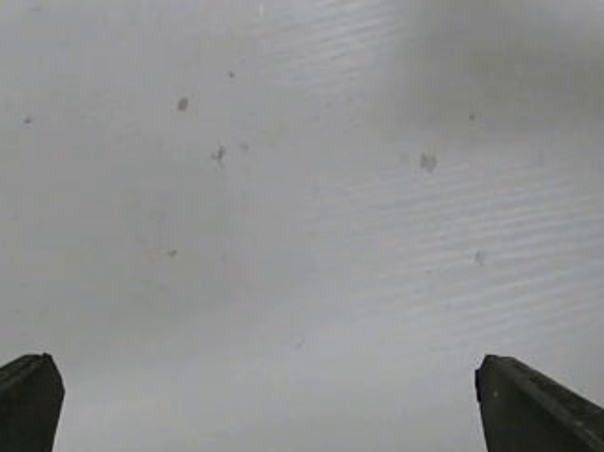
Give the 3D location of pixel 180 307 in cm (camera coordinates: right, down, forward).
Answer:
(-5.3, 3.6, 31.9)

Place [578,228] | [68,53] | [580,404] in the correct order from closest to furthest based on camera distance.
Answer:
1. [580,404]
2. [578,228]
3. [68,53]

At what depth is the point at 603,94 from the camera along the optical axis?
0.31m

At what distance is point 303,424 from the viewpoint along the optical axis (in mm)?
312

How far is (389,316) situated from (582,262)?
0.08 metres

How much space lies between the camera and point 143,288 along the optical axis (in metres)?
0.32

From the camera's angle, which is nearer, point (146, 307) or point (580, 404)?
point (580, 404)

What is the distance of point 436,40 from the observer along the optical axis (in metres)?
0.32

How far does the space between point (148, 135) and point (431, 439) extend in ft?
0.59

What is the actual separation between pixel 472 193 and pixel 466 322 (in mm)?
54

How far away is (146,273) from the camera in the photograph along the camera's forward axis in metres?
0.32

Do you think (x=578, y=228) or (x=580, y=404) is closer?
(x=580, y=404)

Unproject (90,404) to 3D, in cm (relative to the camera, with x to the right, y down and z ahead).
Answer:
(-9.4, 8.0, 32.0)

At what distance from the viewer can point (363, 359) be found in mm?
311

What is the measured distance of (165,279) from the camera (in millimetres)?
320

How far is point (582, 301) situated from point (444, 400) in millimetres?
71

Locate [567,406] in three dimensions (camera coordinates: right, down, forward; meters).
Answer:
(0.040, 0.027, 0.109)

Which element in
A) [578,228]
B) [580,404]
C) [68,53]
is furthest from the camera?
[68,53]

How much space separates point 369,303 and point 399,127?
0.247 feet

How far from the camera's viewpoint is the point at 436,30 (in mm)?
315

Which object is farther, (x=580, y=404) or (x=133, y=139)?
(x=133, y=139)

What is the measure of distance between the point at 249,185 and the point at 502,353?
129mm

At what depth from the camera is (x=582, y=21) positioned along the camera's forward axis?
1.018ft
